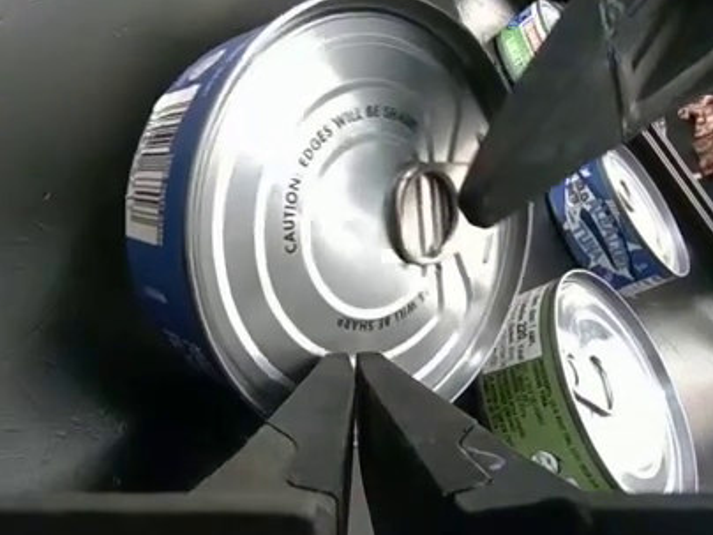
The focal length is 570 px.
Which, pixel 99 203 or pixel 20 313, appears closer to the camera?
pixel 20 313

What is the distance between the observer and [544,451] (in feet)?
0.569

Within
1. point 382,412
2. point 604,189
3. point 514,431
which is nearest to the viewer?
point 382,412

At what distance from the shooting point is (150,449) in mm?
106

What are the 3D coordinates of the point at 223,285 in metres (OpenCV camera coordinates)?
(-0.022, 0.003, 0.090)

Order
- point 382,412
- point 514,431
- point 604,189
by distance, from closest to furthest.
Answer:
1. point 382,412
2. point 514,431
3. point 604,189

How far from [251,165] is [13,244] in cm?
5.1

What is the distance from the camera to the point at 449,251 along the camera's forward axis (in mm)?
124

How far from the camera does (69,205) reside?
0.115m

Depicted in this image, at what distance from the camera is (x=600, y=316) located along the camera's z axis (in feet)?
0.695

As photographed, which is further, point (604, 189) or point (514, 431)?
point (604, 189)

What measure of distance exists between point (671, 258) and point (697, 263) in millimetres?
218

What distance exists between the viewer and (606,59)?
10.0 cm

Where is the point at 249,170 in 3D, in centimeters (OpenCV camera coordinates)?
(-1.8, -1.6, 9.2)

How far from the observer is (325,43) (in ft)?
0.332

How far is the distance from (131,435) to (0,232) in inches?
1.81

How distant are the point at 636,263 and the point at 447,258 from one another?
0.692ft

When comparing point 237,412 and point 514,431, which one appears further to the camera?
point 514,431

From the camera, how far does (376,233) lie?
4.38 inches

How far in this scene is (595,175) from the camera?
301 mm

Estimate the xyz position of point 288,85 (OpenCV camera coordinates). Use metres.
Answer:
(-0.012, -0.031, 0.096)

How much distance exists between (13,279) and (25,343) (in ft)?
0.041

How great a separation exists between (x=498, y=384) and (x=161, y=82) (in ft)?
0.439
